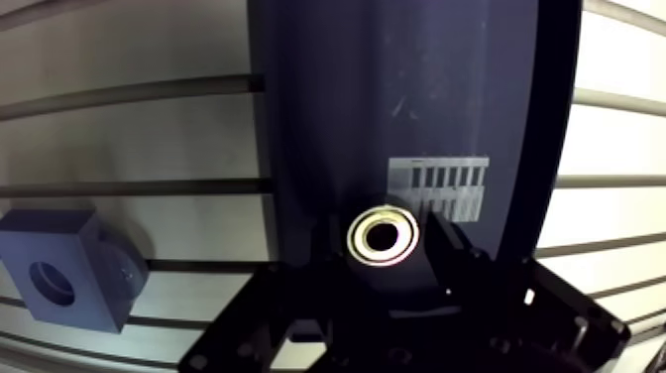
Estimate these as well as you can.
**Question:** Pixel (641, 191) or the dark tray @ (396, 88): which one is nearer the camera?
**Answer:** dark tray @ (396, 88)

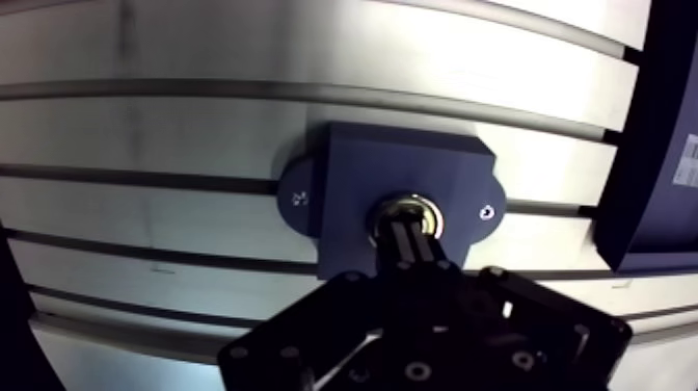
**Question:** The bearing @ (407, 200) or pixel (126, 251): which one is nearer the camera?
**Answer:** bearing @ (407, 200)

